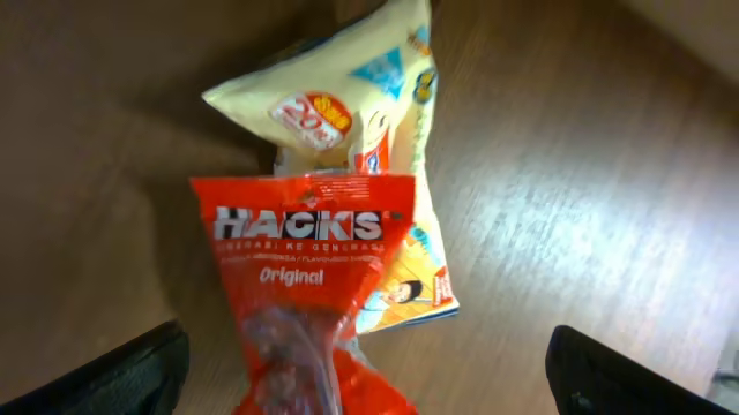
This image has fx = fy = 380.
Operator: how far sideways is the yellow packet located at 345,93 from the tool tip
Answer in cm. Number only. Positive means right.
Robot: -1.1
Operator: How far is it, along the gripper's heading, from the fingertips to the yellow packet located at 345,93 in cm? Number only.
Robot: 11.6
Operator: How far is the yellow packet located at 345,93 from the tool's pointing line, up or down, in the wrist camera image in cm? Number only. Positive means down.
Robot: -4.6
